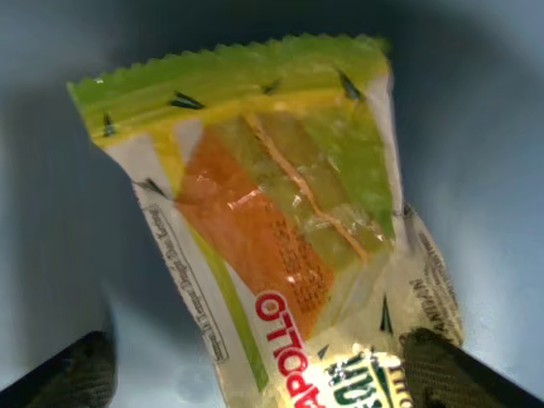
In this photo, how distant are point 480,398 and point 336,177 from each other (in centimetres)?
4.3

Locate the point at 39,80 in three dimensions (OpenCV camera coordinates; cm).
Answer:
(-4.8, -2.5, 8.2)

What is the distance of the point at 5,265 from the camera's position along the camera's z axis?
9.4cm

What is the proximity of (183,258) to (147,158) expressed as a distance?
0.02 metres

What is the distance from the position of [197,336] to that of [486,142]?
0.287ft

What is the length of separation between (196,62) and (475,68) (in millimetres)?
69

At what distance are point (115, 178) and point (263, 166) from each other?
39mm

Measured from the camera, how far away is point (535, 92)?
10.4cm

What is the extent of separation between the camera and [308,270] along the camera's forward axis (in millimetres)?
79

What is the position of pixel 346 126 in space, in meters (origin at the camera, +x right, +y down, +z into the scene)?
(0.014, -0.015, 0.079)

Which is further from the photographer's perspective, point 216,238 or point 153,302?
point 153,302

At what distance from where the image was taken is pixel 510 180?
0.11 m

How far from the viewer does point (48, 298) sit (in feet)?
0.31

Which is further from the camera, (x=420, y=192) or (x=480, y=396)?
(x=420, y=192)

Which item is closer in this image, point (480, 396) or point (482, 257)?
point (480, 396)

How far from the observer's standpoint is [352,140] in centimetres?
7.9

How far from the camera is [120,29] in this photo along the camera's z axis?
8.3cm

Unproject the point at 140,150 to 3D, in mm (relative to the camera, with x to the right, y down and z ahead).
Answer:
(-24, -10, 74)

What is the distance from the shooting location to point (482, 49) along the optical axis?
0.331 ft

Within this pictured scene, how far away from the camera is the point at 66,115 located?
0.09 m
